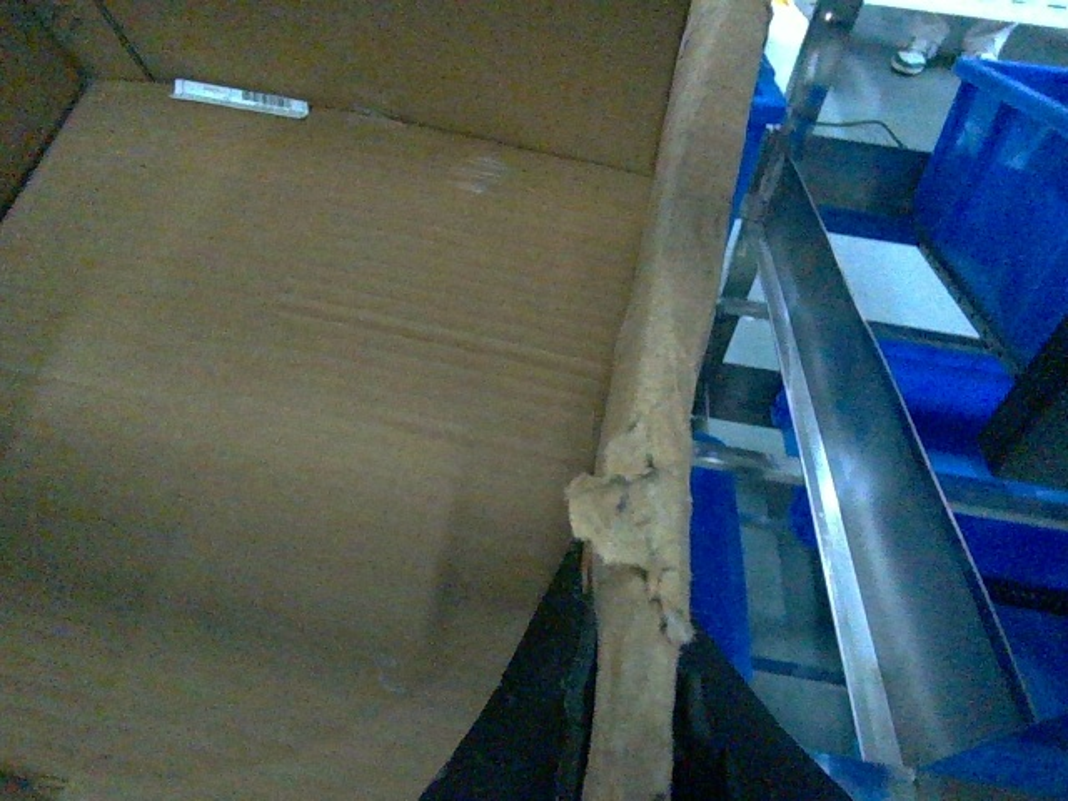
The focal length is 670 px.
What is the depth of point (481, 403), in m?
0.264
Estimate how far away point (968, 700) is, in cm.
27.4
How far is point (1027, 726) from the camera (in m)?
0.246
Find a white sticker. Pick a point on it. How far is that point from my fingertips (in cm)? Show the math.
Where the fingertips would meet: at (605, 564), depth ≈ 10.1 cm
White sticker: at (244, 97), depth ≈ 32.1 cm
Ahead = object depth - fingertip depth = 32.1 - 10.1 = 22.0 cm
Right of the fingertips ≈ -15.4 cm
Down from the fingertips ≈ -17.5 cm
Total distance = √(ahead² + right² + down²) = √(22.0² + (-15.4)² + (-17.5)²) = 32.1 cm
